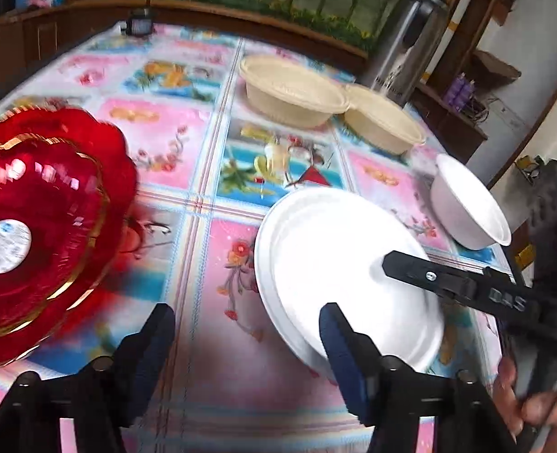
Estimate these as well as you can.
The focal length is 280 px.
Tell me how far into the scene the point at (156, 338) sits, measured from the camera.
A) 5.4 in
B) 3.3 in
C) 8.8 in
B)
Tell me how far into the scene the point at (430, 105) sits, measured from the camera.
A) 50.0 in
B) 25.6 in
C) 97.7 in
A)
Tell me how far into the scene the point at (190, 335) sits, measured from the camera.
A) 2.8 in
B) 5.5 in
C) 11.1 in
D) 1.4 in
B)
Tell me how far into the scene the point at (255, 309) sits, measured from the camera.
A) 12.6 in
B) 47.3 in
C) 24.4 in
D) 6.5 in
D)
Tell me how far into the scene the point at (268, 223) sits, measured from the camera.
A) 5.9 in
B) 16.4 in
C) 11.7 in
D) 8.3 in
A)
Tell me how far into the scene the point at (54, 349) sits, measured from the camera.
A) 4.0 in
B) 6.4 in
A)
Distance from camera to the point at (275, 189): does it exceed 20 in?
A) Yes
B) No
B)
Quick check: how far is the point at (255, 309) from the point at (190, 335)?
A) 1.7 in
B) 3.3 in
A)
